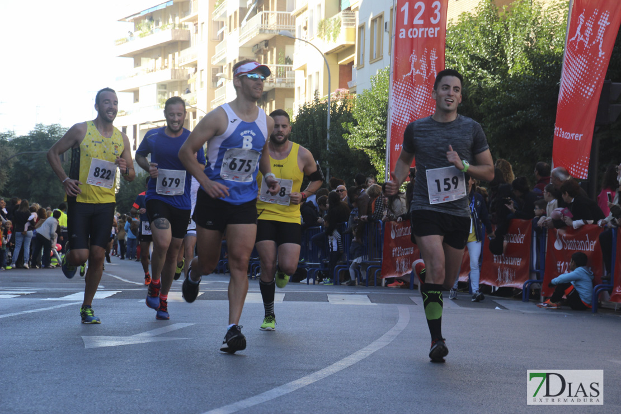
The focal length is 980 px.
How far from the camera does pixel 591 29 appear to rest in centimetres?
1292

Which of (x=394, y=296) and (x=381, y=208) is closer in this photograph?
(x=394, y=296)

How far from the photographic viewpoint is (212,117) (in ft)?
22.8

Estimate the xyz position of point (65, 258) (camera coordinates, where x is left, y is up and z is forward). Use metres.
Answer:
(2.35, -0.50, 9.37)

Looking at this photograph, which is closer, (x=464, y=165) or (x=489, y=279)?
(x=464, y=165)

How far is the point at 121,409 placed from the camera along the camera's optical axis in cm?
457

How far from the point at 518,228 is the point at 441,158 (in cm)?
772

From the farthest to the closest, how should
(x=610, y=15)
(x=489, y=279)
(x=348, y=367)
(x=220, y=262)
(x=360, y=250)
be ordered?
(x=220, y=262), (x=360, y=250), (x=489, y=279), (x=610, y=15), (x=348, y=367)

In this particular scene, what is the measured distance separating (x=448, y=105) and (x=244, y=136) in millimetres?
1497

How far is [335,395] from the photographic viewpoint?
5.09 m

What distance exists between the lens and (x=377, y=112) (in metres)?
36.7

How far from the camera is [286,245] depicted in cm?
862

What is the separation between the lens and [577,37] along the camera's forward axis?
13.2 metres

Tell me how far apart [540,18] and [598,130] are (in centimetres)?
1694

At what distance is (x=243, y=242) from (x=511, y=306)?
671cm

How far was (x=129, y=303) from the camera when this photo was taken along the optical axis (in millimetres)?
11227

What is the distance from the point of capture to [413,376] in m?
5.82

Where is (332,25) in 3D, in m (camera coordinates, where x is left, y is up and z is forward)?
(-1.16, 9.55, 51.31)

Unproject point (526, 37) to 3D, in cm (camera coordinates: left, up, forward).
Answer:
(-639, 503, 2888)

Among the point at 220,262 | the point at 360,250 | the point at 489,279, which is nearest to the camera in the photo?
the point at 489,279

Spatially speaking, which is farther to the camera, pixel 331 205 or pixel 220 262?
pixel 220 262

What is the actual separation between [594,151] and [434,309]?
6.94 m

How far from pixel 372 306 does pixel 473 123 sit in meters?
4.75
